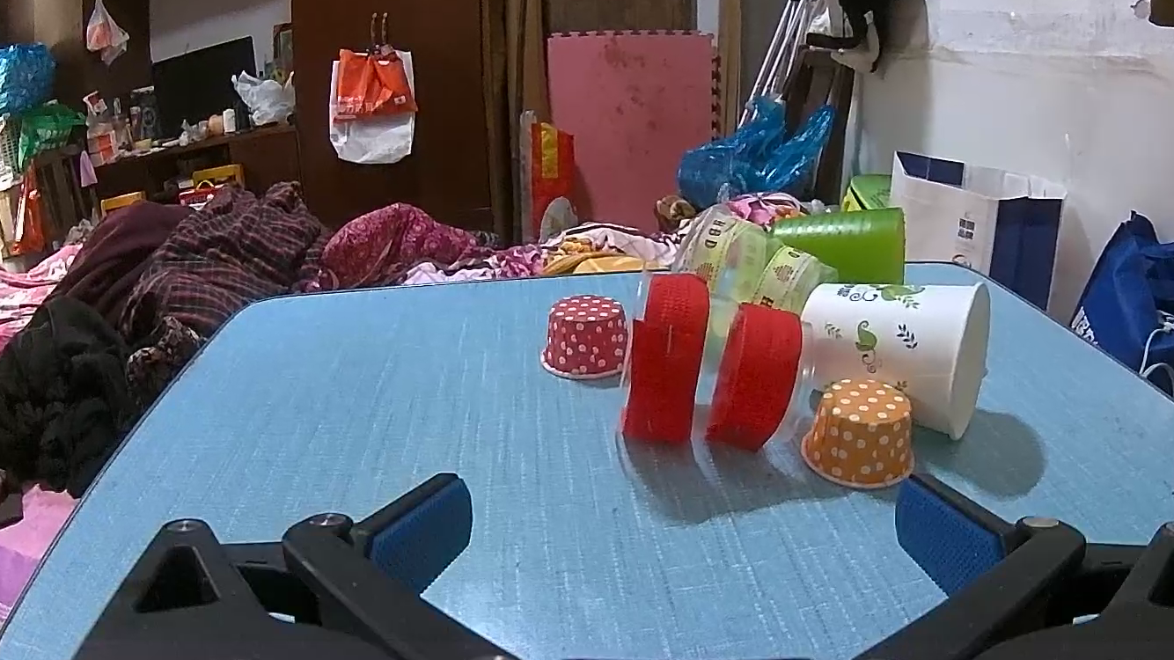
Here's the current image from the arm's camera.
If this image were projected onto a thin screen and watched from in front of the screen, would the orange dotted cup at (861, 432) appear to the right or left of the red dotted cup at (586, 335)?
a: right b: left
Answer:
a
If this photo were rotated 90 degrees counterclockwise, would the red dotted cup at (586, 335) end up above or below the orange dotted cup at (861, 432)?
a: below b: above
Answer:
a
